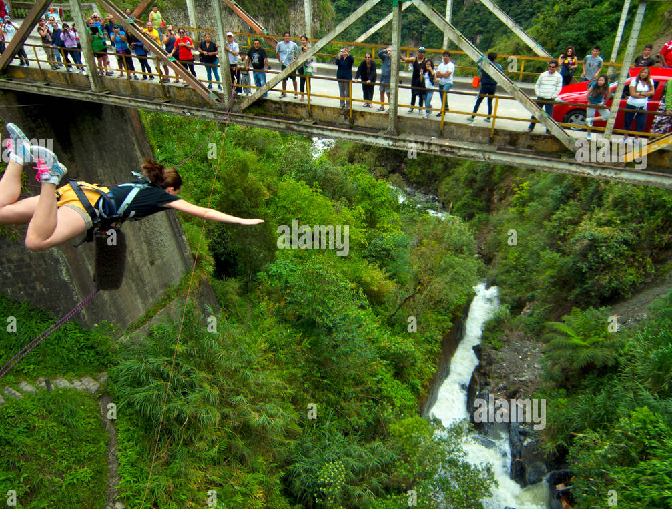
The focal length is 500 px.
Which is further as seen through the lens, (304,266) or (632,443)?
(304,266)

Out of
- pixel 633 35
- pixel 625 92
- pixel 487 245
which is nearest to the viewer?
pixel 633 35

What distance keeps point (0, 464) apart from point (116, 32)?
9.42 m

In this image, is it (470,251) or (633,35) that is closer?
(633,35)

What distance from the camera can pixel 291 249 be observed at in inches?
750

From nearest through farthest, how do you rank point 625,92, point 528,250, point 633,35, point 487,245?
1. point 633,35
2. point 625,92
3. point 528,250
4. point 487,245

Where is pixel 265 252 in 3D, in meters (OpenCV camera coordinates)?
(-2.69, -0.07, 18.72)

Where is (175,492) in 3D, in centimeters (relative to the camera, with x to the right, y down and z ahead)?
(-304, 451, 912)

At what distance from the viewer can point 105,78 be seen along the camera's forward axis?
424 inches

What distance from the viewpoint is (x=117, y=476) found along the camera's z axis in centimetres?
911

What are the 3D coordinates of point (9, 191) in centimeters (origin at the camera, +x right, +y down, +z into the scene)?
(-341, -65, 505)

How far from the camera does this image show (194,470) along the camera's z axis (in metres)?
9.58

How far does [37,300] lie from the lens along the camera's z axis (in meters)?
10.9

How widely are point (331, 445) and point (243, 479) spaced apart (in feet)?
10.3

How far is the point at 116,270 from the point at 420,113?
6435mm

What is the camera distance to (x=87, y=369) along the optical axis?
1070cm

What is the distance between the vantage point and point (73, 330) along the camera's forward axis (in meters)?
11.0

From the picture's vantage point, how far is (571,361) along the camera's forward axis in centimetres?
1593

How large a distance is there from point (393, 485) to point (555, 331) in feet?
31.1

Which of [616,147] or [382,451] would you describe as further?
[382,451]

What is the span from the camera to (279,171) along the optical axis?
24.4 metres

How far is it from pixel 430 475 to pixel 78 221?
34.1 ft

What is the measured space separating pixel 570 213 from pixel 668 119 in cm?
1453
